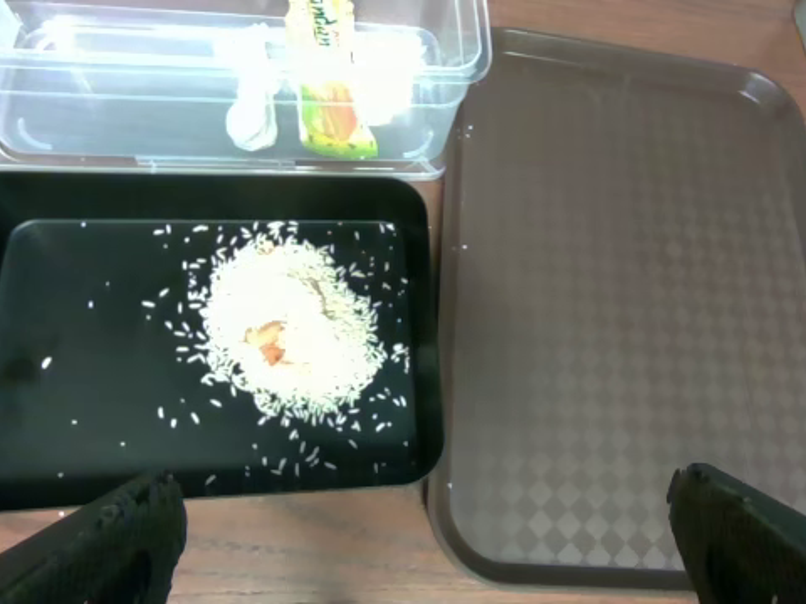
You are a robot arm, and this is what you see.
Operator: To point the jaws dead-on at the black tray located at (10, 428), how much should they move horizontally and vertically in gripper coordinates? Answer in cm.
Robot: left 22.8 centimetres / down 12.1 centimetres
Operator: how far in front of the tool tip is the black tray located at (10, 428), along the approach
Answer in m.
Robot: 0.165 metres
